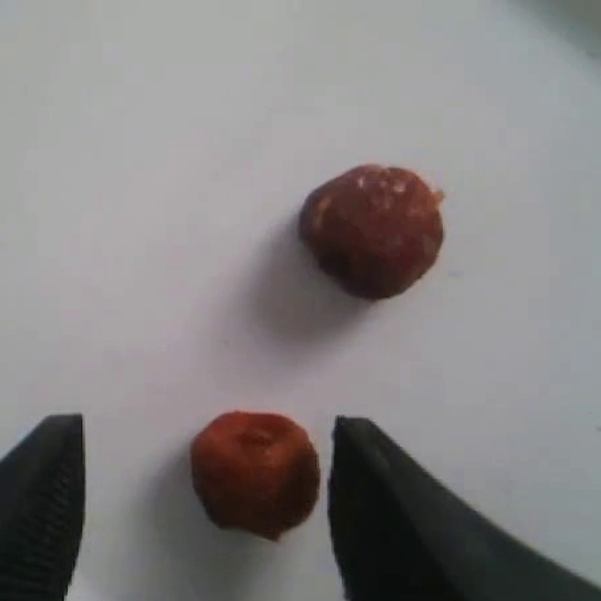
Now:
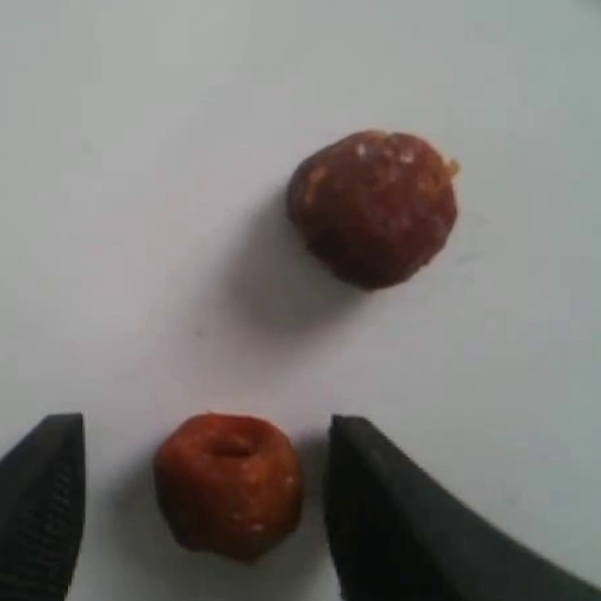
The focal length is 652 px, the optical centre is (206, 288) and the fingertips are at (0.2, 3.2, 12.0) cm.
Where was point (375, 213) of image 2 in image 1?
[373, 234]
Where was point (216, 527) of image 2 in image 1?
[243, 506]
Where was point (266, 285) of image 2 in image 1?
[283, 299]
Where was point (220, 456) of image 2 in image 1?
[246, 445]
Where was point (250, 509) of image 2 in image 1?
[273, 491]
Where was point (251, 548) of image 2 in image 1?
[275, 525]
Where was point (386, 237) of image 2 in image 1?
[383, 254]
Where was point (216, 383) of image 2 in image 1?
[239, 386]
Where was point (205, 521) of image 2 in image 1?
[234, 502]
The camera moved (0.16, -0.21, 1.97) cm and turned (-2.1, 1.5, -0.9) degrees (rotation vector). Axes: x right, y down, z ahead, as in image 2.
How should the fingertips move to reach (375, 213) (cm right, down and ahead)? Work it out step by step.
In image 1: (373, 234)
Lens distortion: small
Without the rotation = (373, 234) rotated by (2.1, -1.5, 0.9) degrees = (357, 213)
Shift in x = 357 − 375 = -18 px
Pixels from centre = 357 − 206 = 151 px
Depth = (focal length × move right − pixels from centre × move ahead) ÷ shift = (652 × 0.16 − 151 × 1.97) ÷ (-18) = (104.32 − 297.47) ÷ (-18) = -193.15 ÷ (-18) = 10.7 cm
Right of the camera = (x − centre x) × depth ÷ focal length = (375 − 206) × 10.7 ÷ 652 = 2.8 cm
Down from the camera = (y − centre y) × depth ÷ focal length = (213 − 288) × 10.7 ÷ 652 = -1.2 cm
From the fingertips = (right, down, depth) − fingertips = (2.8, -1.2, 10.7) − (0.2, 3.2, 12.0) = (2.6, -4.4, -1.3) cm
Would closing now pinch that exact spot? no
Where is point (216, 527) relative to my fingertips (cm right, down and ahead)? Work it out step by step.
In image 1: (243, 506)
Lens distortion: small
Without the rotation = (243, 506) rotated by (2.1, -1.5, 0.9) degrees = (222, 480)
Shift in y = 480 − 527 = -47 px
Pixels from centre = 480 − 288 = 192 px
Depth = (focal length × move down − pixels from centre × move ahead) ÷ shift = (652 × (-0.21) − 192 × 1.97) ÷ (-47) = (-136.92 − 378.24) ÷ (-47) = -515.16 ÷ (-47) = 11.0 cm
Right of the camera = (x − centre x) × depth ÷ focal length = (216 − 206) × 11.0 ÷ 652 = 0.2 cm
Down from the camera = (y − centre y) × depth ÷ focal length = (527 − 288) × 11.0 ÷ 652 = 4.0 cm
From the fingertips = (right, down, depth) − fingertips = (0.2, 4.0, 11.0) − (0.2, 3.2, 12.0) = (0.0, 0.8, -1.0) cm
Would closing now pinch that exact spot? yes
